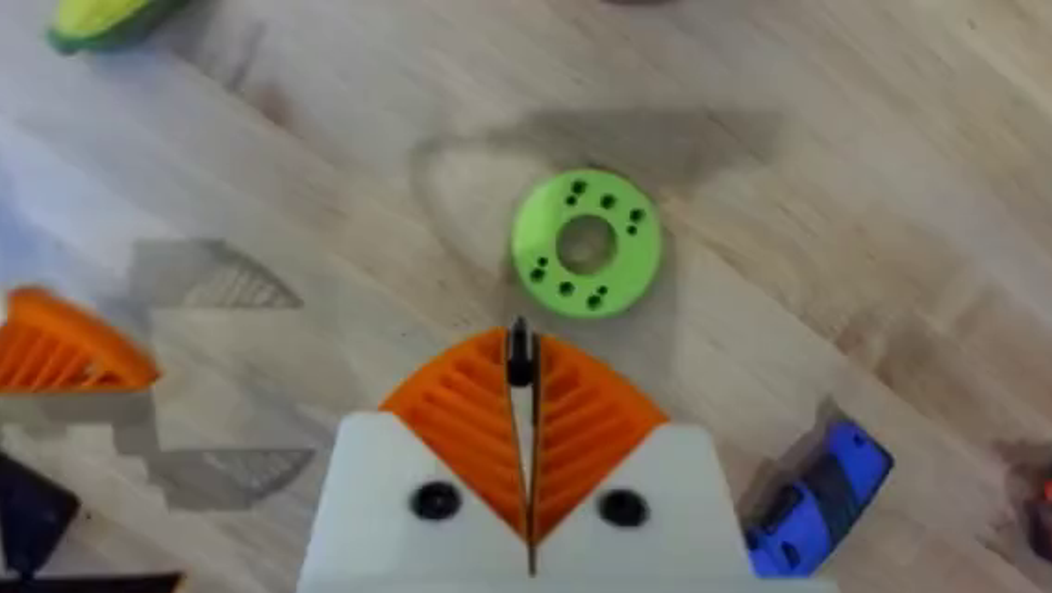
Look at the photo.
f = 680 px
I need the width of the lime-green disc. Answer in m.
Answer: around 0.089m
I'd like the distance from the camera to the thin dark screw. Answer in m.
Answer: around 0.182m
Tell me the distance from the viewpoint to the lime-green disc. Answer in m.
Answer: around 0.418m
